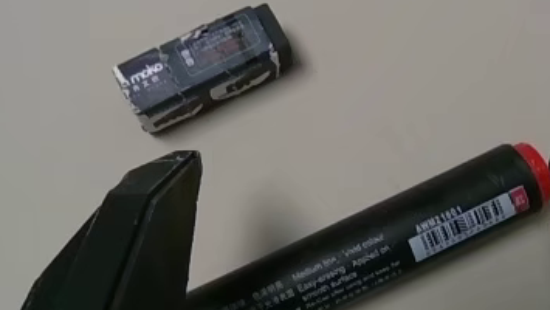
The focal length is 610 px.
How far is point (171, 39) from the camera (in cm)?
17.1
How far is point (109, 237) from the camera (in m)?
0.089
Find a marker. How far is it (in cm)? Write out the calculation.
Location: (355, 264)
Edges: (333, 224), (367, 294)
Size in pixels = sqrt((367 - 333)**2 + (294 - 224)**2) = 78 px
True size ~ 1.8 cm
Depth = focal length * true size / size in pixels = 610 * 1.8 / 78 = 14.1 cm
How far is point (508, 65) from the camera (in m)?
0.167
